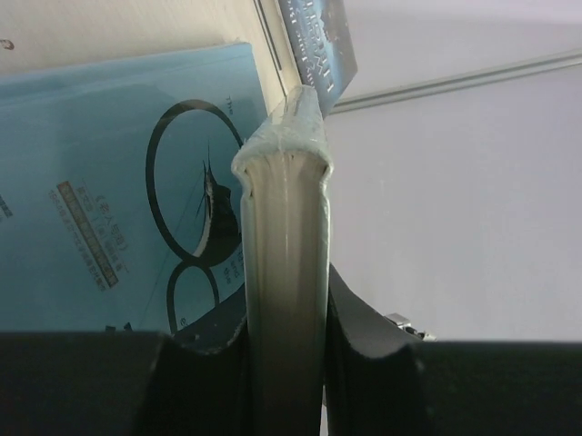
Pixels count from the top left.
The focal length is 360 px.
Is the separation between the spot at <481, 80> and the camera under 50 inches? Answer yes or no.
Yes
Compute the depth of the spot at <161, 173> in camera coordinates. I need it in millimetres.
Roughly 142 millimetres
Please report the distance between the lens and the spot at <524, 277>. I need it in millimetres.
Roughly 795 millimetres
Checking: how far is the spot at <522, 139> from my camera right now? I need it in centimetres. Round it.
Roughly 79 centimetres
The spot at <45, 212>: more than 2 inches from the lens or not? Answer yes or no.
Yes
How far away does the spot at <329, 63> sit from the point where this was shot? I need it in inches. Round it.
Roughly 15 inches
